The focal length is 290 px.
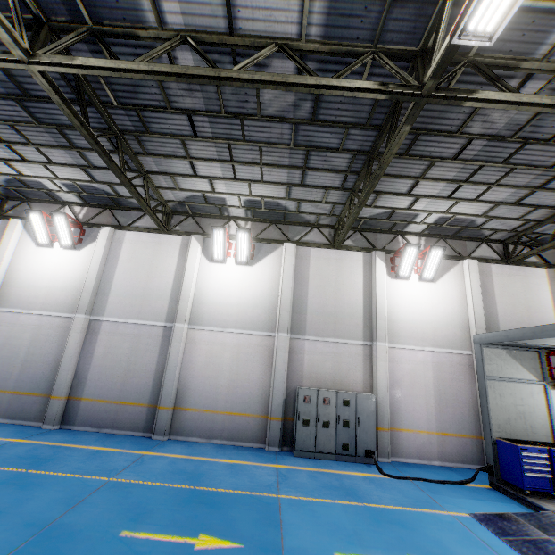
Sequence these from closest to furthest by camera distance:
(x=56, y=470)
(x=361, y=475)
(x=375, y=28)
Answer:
(x=375, y=28) → (x=56, y=470) → (x=361, y=475)

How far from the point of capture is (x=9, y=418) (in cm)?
1041

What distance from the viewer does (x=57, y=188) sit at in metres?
12.0

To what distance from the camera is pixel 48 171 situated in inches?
427

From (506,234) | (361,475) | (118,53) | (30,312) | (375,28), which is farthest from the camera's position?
(506,234)

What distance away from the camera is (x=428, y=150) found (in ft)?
26.9

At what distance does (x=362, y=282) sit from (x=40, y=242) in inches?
547

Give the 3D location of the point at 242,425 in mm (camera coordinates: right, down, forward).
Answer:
(-1307, 5445, 10554)

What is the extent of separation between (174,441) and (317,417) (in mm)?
5156

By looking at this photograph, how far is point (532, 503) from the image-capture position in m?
7.36

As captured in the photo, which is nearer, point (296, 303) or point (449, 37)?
point (449, 37)

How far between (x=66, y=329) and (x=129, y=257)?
372 centimetres

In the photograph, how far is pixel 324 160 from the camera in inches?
353

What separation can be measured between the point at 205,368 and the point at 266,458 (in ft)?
12.4

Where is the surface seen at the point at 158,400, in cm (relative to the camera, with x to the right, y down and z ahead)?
(-448, 461, 1072)

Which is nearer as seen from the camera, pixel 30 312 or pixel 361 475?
pixel 361 475

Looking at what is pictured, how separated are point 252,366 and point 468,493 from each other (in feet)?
24.6

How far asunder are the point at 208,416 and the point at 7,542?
656 cm

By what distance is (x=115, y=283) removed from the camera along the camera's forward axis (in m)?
12.0

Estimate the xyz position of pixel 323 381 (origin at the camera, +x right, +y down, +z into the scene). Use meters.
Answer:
(1.77, 4.01, 11.06)

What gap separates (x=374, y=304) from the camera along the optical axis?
11790 millimetres

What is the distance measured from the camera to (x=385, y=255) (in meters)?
12.4

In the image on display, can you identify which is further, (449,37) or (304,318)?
(304,318)
